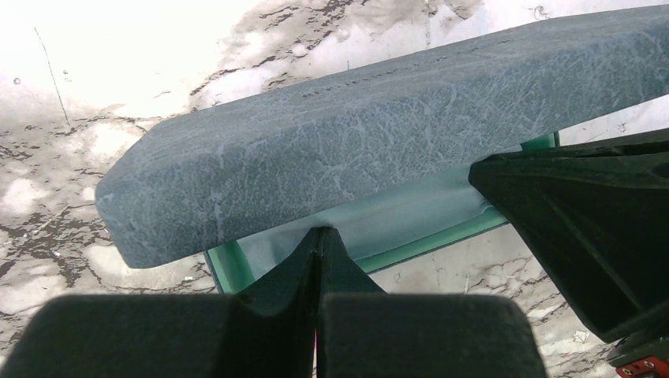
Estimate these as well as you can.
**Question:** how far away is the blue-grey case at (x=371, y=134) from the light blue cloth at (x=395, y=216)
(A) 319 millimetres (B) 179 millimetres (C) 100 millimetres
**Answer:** (C) 100 millimetres

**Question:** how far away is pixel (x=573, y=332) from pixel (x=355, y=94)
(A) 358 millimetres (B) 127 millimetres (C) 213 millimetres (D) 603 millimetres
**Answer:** (C) 213 millimetres

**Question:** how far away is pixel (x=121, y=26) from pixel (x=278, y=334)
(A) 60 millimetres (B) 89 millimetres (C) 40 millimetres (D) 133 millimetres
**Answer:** (D) 133 millimetres

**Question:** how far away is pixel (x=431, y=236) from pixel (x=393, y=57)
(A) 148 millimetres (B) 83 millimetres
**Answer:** (B) 83 millimetres

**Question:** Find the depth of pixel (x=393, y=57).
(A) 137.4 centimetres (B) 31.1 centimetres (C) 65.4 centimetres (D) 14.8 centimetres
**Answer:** (D) 14.8 centimetres

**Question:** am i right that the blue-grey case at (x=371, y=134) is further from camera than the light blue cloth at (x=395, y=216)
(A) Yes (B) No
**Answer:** (B) No

